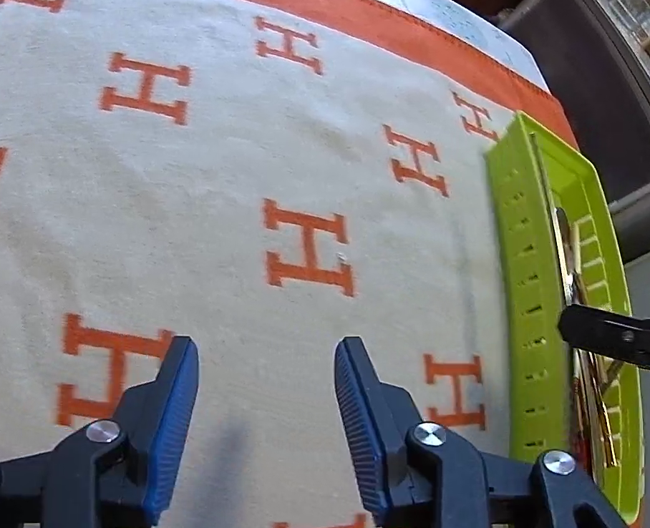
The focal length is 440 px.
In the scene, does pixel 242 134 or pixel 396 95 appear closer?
pixel 242 134

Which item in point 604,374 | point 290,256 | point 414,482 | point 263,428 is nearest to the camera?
point 414,482

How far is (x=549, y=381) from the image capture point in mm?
228

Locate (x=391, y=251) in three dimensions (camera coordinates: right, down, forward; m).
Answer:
(0.038, -0.007, 0.245)

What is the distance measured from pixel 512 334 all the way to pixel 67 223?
26.2 cm

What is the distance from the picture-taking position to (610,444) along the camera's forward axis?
24.9 cm

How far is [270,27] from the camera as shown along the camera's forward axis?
27.1cm

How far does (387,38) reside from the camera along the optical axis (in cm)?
33.3

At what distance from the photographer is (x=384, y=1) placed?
373mm

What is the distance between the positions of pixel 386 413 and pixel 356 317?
0.418ft

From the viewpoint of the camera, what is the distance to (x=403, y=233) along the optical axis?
0.254 metres

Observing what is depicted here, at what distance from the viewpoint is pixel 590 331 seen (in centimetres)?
17.6

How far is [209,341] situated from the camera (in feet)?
0.585

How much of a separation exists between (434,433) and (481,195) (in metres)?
0.258

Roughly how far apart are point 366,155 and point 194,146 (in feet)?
0.349

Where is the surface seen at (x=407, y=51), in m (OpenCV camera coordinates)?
(0.075, -0.178, 0.340)

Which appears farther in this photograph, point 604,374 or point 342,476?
point 604,374

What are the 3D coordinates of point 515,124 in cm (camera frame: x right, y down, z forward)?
(14.7, -10.1, 29.9)

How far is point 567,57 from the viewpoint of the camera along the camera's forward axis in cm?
76.8

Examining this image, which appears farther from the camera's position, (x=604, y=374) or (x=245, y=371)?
(x=604, y=374)

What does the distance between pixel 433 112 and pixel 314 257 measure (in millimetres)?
176

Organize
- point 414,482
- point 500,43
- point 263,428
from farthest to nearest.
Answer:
point 500,43 → point 263,428 → point 414,482

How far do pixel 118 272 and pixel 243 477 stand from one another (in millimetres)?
101
